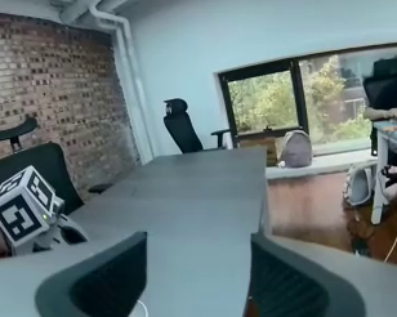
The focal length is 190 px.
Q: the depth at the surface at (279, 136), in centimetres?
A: Estimated at 220.0cm.
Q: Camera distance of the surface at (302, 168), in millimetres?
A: I'd estimate 2058mm.
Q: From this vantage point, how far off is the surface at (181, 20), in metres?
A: I'd say 1.905m.
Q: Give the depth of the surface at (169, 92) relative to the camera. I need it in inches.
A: I'd estimate 90.5in.
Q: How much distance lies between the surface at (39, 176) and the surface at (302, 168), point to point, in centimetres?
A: Roughly 229.7cm.
